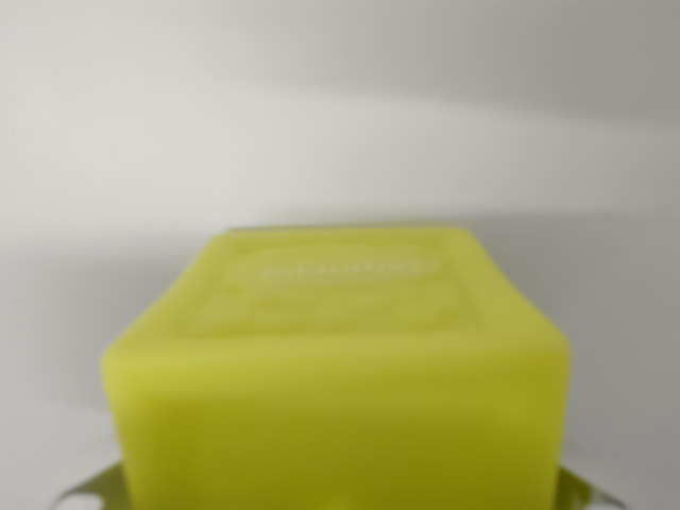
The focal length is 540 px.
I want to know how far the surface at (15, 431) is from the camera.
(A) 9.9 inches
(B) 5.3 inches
B
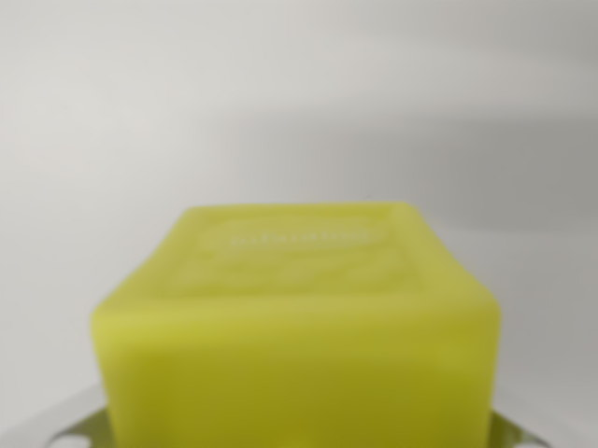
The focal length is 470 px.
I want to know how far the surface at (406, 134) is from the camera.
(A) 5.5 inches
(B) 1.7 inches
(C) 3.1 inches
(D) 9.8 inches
D
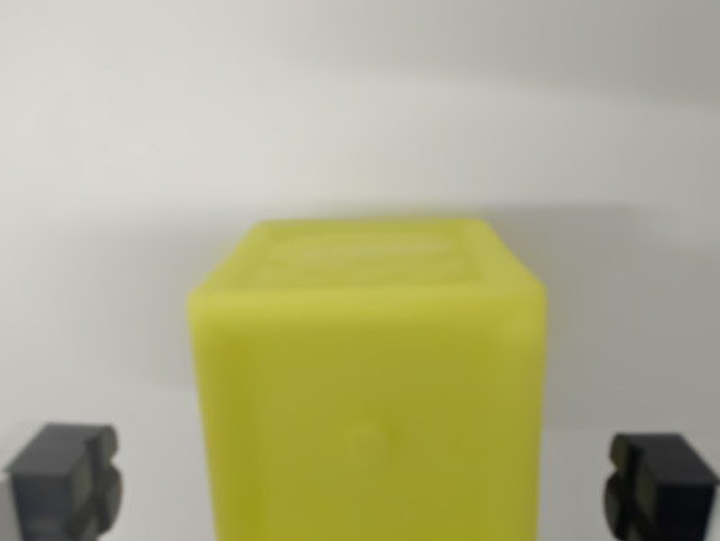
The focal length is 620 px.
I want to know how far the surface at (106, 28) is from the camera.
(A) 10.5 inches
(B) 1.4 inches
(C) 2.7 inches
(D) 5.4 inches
D
